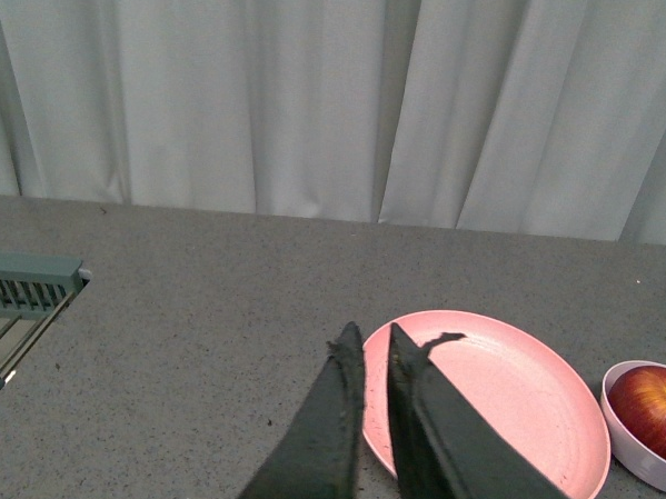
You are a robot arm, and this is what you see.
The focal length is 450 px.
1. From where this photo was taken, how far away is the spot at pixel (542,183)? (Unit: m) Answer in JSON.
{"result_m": 0.675}
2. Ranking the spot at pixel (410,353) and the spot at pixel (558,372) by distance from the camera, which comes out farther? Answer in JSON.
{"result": "spot at pixel (558,372)"}
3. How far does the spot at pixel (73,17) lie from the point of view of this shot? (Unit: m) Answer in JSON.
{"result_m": 0.581}
